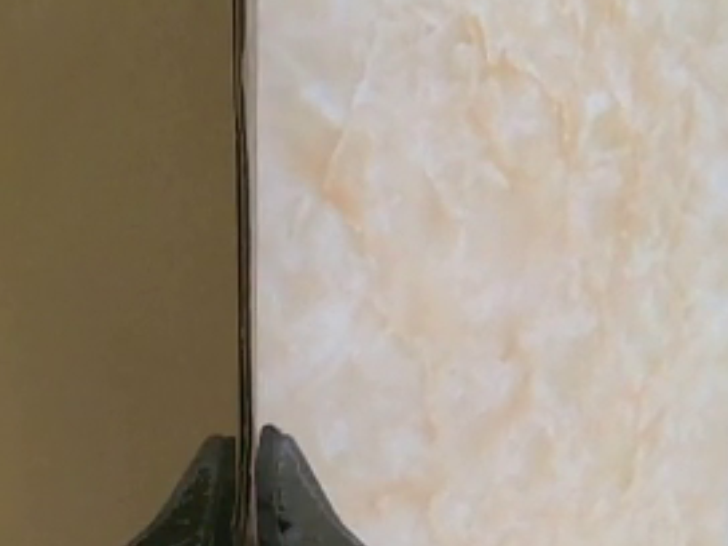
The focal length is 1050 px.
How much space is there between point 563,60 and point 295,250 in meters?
0.161

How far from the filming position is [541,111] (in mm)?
497

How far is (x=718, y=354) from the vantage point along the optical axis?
587mm

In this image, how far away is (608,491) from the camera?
0.561 m

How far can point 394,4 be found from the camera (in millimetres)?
448

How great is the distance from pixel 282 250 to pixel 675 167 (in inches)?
8.84

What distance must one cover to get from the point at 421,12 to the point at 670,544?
13.03 inches

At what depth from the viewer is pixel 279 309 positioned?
442 millimetres

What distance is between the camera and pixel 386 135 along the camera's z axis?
45.6cm

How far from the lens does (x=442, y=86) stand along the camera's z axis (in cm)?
46.7

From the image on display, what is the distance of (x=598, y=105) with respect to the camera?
1.687ft

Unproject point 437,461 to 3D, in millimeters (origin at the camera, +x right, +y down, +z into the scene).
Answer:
(34, 89, 498)

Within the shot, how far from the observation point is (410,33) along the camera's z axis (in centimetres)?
45.4

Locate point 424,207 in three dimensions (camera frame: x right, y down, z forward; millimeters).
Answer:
(26, -29, 472)

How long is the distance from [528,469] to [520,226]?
0.404ft

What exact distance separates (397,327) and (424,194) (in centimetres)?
6.1

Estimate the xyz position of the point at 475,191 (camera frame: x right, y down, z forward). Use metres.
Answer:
(0.050, -0.037, 0.484)

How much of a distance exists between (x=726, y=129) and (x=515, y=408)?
0.609 ft
